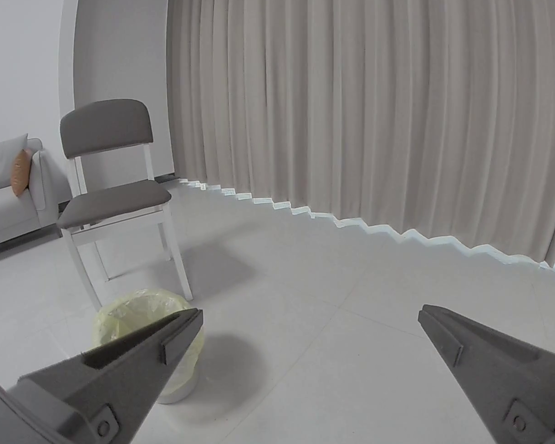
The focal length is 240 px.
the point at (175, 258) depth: 86.5 cm
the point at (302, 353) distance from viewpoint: 69.0 cm
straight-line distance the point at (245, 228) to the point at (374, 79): 118.1 cm
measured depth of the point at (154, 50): 214.2 cm
